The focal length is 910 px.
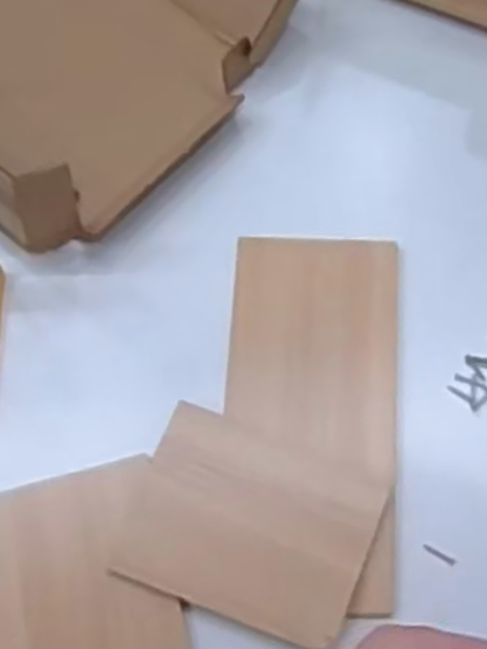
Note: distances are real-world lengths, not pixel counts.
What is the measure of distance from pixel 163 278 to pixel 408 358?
0.800 ft

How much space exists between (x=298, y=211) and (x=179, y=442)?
250 mm

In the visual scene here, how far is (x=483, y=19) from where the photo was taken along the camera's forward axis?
3.069 ft

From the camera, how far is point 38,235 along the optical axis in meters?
0.852

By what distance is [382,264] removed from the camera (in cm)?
85.8

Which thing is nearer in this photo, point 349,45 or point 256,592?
point 256,592

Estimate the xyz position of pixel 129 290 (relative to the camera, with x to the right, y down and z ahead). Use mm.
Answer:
(-105, -32, 890)

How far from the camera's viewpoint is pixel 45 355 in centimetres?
88.4

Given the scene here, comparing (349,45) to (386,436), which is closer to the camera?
(386,436)

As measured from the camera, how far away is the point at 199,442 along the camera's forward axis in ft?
2.675

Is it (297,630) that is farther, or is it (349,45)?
(349,45)

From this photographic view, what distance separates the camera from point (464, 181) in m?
0.883

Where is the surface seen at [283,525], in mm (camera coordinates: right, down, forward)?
(35, 170, 774)

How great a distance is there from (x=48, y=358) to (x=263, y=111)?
321mm

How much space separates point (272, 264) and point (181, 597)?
310 mm

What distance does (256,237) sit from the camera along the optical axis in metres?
0.880

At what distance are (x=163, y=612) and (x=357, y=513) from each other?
0.177m

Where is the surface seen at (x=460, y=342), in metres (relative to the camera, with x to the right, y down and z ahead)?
(0.201, 0.016, 0.828)

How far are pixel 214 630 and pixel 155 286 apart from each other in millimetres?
319

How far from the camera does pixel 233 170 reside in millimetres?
907

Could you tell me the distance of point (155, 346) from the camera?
0.865m
